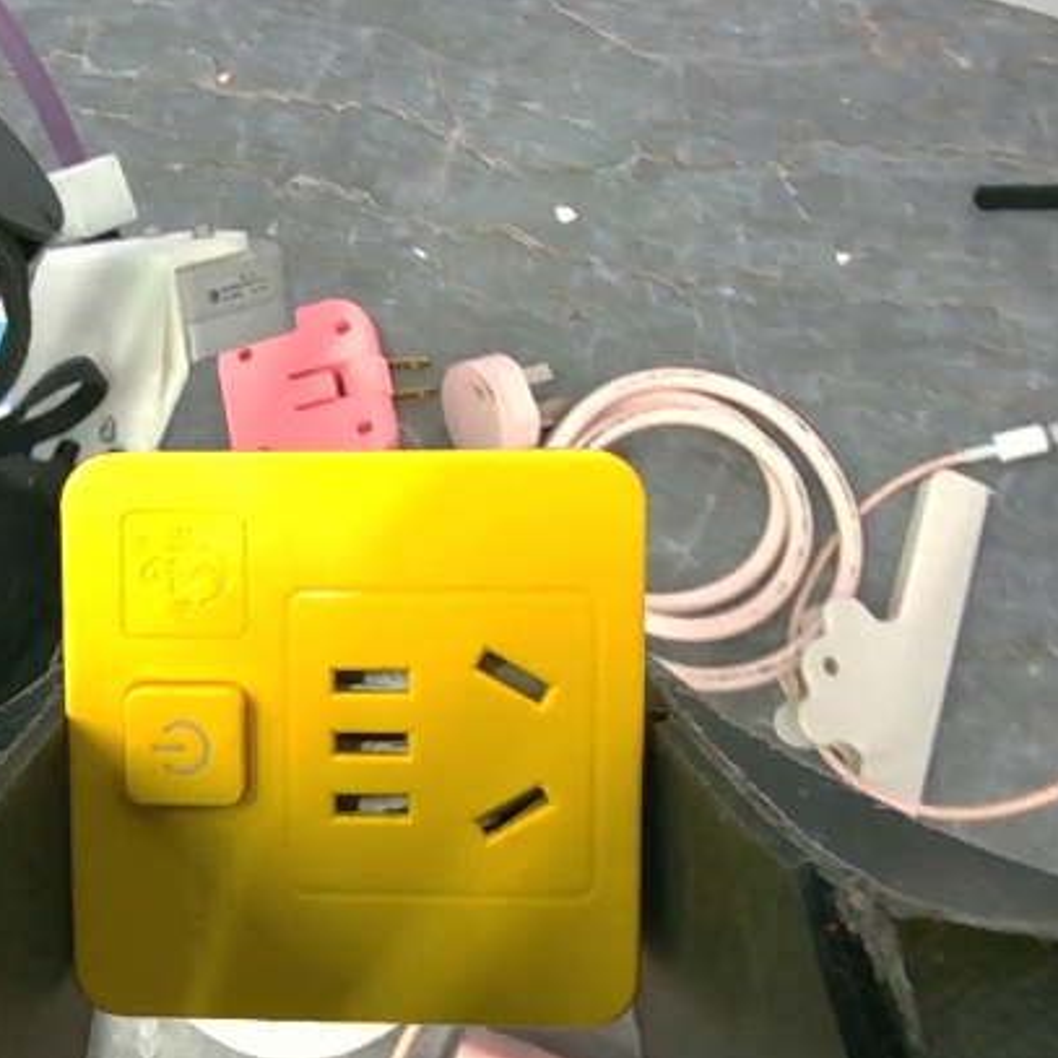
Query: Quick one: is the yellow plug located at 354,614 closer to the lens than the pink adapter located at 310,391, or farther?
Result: closer
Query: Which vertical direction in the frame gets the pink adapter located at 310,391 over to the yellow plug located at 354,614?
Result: down
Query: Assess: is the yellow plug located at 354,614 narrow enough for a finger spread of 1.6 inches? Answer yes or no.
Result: No
